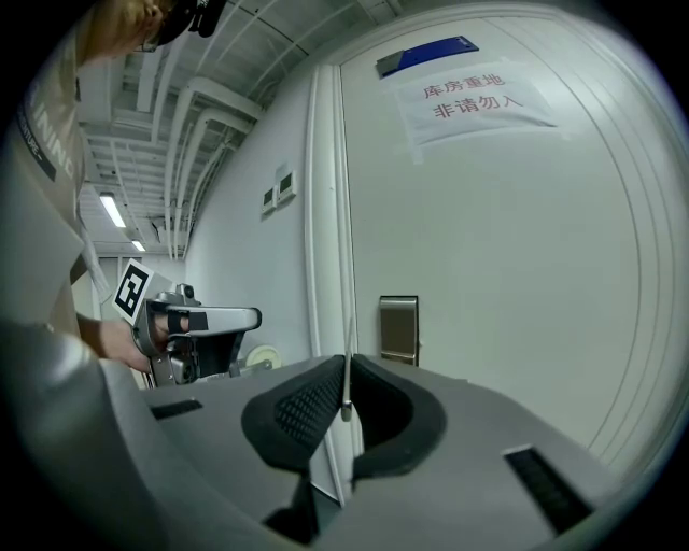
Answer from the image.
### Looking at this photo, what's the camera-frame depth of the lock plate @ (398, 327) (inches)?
10.6 inches.

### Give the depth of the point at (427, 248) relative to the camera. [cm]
25.0 centimetres.

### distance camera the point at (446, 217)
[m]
0.230 metres.

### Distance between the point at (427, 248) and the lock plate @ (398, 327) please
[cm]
14.5 centimetres.

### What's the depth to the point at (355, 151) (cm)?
32.7 centimetres.

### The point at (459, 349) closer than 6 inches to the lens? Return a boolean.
False

